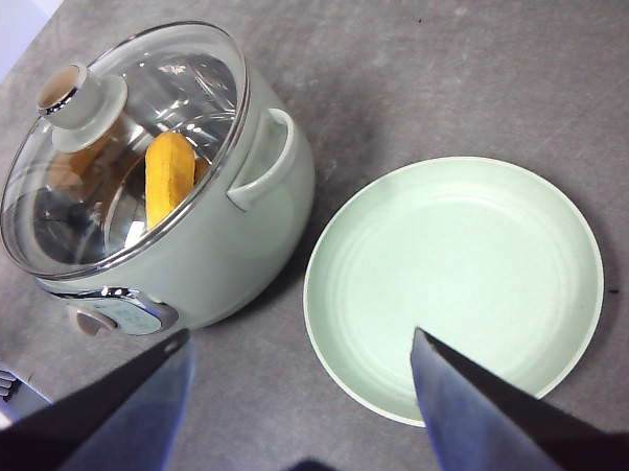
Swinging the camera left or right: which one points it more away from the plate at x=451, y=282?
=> Left
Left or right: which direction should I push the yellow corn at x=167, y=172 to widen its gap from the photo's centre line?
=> Left
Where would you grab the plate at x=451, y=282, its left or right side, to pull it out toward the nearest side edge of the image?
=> Right
